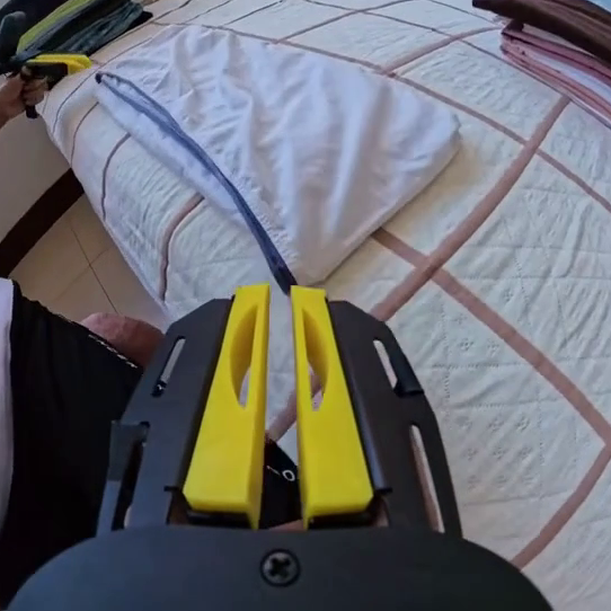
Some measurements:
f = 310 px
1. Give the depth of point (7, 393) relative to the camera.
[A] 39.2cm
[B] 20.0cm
[B] 20.0cm
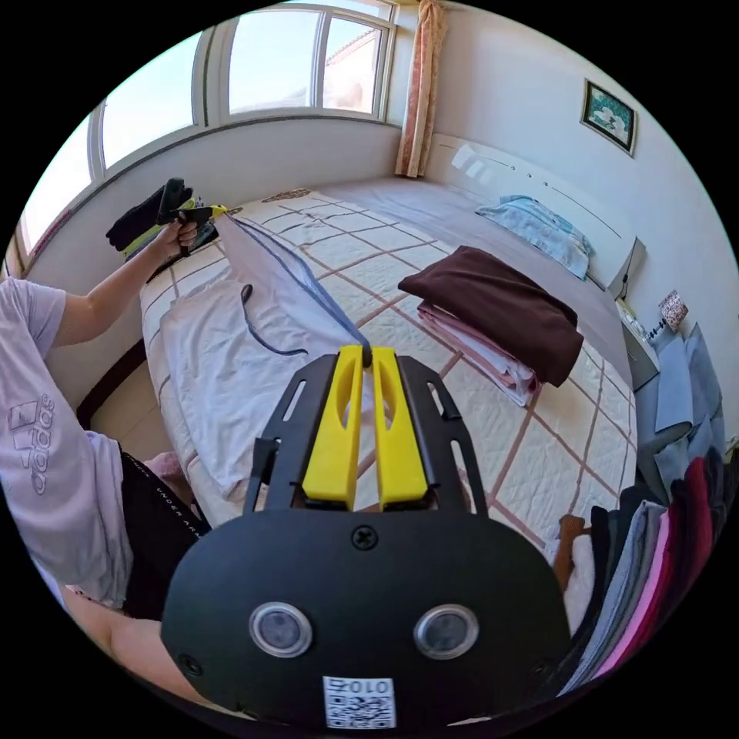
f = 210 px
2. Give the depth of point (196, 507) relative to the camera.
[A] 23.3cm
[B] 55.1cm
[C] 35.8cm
[A] 23.3cm
